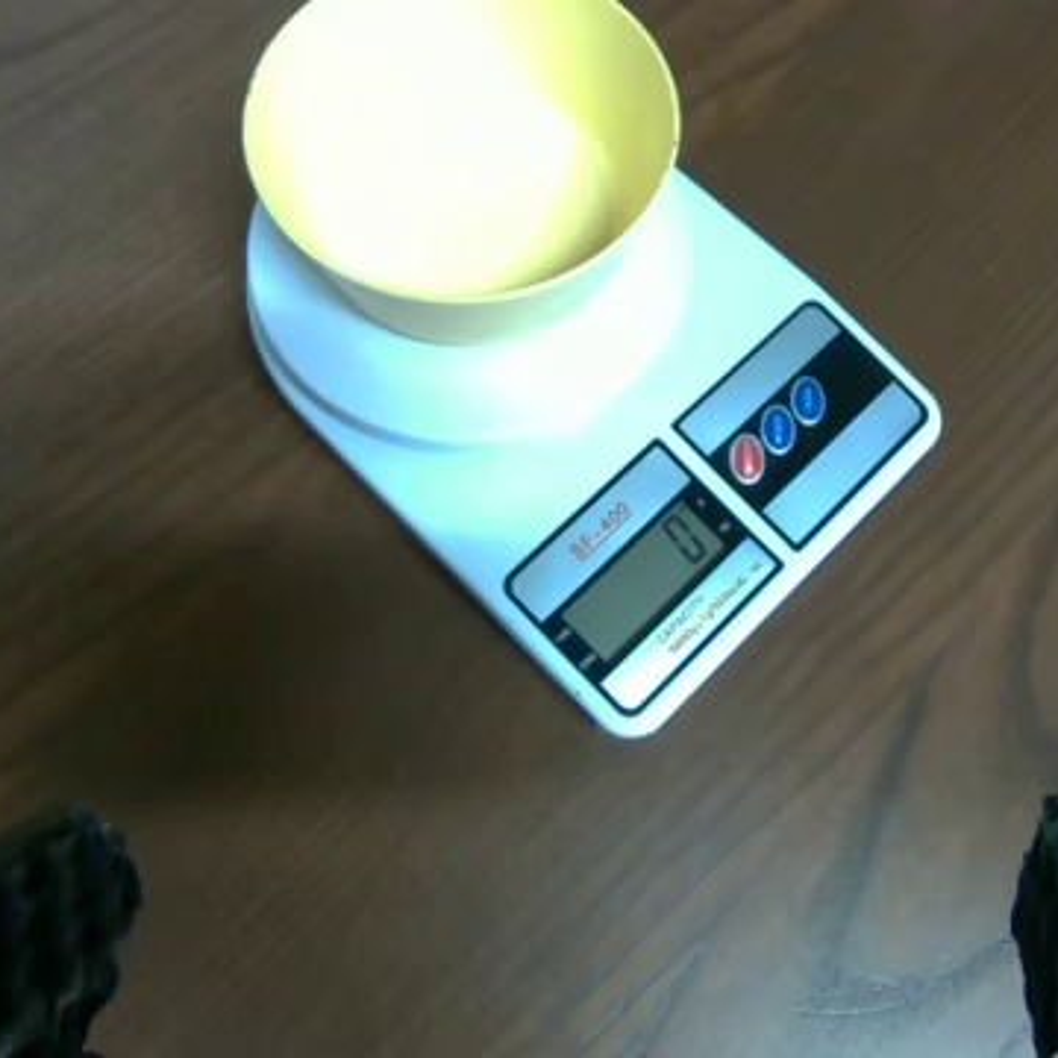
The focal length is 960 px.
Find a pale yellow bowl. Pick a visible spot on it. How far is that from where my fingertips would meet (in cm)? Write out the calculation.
Where the fingertips would meet: at (573, 868), depth: about 9.5 cm
Pale yellow bowl: at (462, 121), depth: about 30.6 cm
Ahead = object depth - fingertip depth = 30.6 - 9.5 = 21.1 cm
Right of the fingertips: about -3.8 cm
Down from the fingertips: about -16.5 cm
Straight-line distance = sqrt(ahead^2 + right^2 + down^2) = sqrt(21.1^2 + (-3.8)^2 + (-16.5)^2) = 27.1 cm
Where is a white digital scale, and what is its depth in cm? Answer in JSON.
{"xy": [630, 459], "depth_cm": 29.4}
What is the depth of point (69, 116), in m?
0.359
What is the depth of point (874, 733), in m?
0.289
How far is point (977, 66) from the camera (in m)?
0.377
